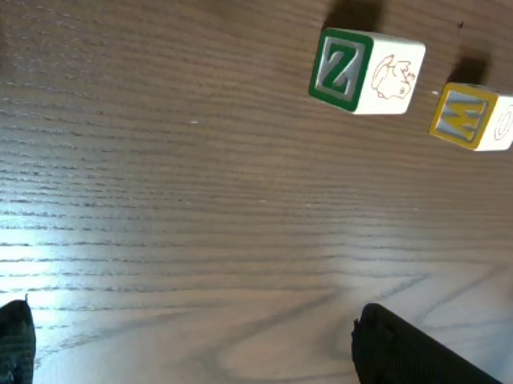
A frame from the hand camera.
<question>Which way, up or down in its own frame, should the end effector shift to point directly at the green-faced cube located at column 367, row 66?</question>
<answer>Up.</answer>
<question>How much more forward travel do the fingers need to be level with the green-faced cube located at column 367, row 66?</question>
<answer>3.7 inches.</answer>
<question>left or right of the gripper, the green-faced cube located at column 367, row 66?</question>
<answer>Right.</answer>
